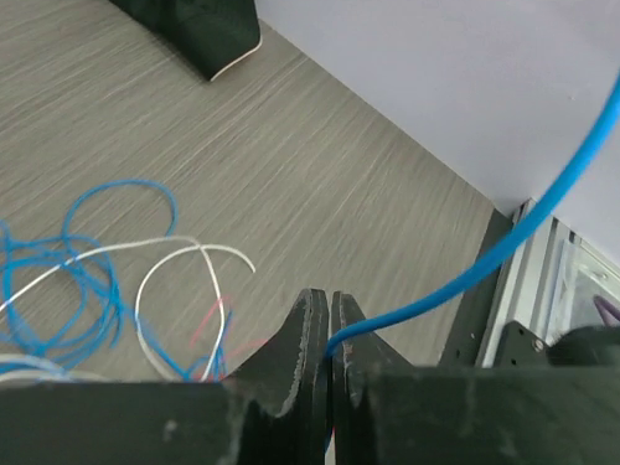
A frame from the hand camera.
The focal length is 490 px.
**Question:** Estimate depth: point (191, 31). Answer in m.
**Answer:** 0.48

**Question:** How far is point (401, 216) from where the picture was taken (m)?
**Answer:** 0.51

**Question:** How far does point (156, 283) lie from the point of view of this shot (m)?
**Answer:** 0.36

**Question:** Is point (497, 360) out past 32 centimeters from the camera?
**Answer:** Yes

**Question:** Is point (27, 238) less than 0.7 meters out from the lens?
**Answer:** Yes

